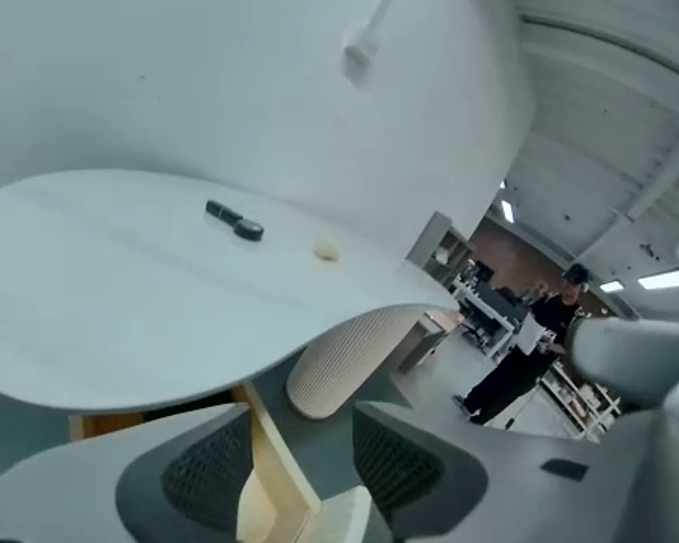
Measure how much further back the point at (418, 256) is relative to the point at (204, 164). Report lengths in centimetres. Just the number.
99.1
Measure how much further back the point at (362, 142) is relative to the point at (253, 389). Report lengths in centimetres. Just the number.
56.5
Measure how much further back the point at (474, 336) is relative to the point at (207, 112). Report lengths in centimetres. Just the number.
366.2
If I'm looking through this camera, how far away is the point at (363, 227), in centimetres? Just the number.
110.5
